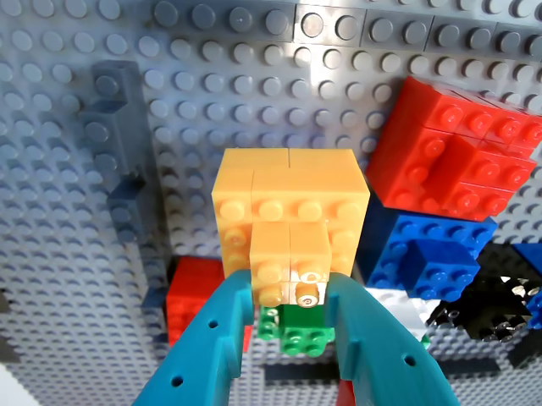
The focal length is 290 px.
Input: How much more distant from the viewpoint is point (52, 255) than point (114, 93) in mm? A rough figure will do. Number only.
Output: 43
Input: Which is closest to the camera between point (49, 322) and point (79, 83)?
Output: point (79, 83)
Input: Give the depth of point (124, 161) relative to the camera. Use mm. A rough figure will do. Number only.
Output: 69
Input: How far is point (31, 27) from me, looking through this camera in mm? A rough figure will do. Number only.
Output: 68
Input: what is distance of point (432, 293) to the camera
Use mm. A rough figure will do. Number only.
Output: 81
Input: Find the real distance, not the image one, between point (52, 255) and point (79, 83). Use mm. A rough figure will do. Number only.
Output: 70
